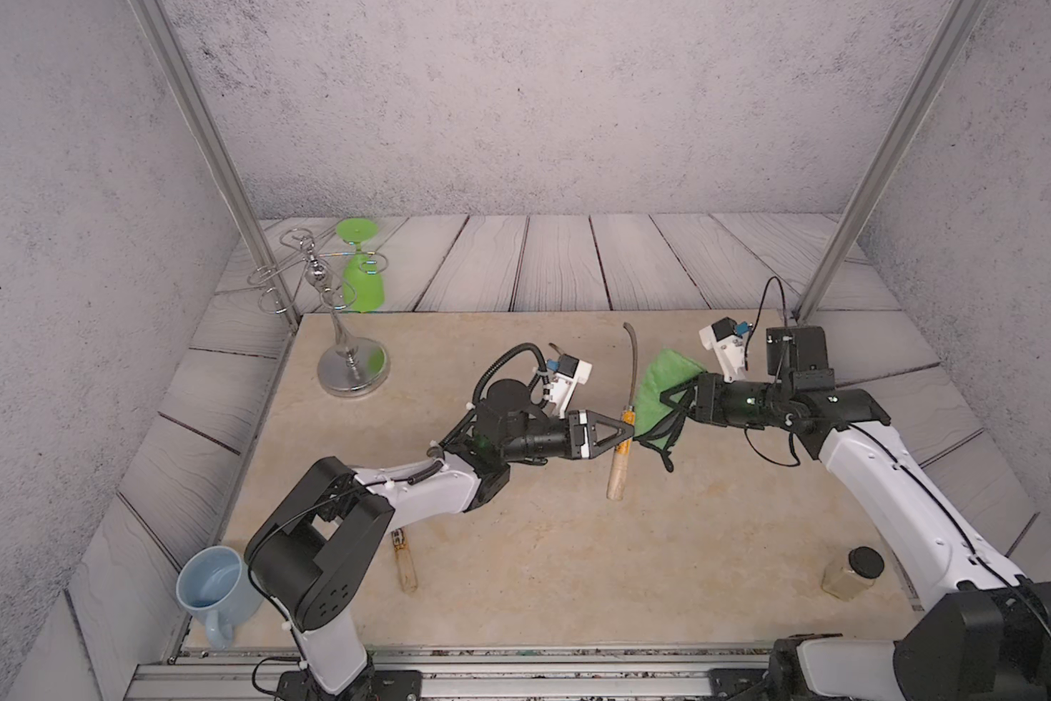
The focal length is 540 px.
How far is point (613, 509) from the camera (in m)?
0.932
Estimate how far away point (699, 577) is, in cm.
85.8
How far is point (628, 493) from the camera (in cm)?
95.4
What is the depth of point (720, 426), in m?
0.717
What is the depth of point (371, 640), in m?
0.803
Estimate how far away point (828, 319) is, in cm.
119.9
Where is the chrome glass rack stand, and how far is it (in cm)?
(357, 368), 113.5 cm
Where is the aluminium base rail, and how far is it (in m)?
(624, 692), 0.759 m
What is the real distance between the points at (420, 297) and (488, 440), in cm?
63.1
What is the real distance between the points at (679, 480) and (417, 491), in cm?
57.3
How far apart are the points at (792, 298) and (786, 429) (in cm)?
75.1
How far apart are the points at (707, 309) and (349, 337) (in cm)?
80.7
